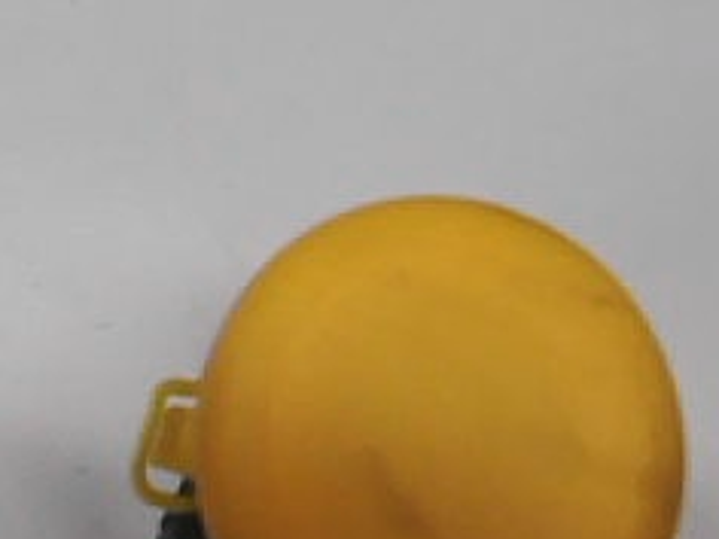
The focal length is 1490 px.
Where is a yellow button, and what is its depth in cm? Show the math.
Pixel: (443, 430)
Edge pixels: (196, 450), (683, 450)
Apparent size = 683 - 196 = 487 px
Real size ~ 3.8 cm
Distance from the camera = focal length * real size / apparent size = 1490 * 3.8 / 487 = 11.6 cm
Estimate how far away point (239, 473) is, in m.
0.113
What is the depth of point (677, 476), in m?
0.118
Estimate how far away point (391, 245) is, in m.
0.121
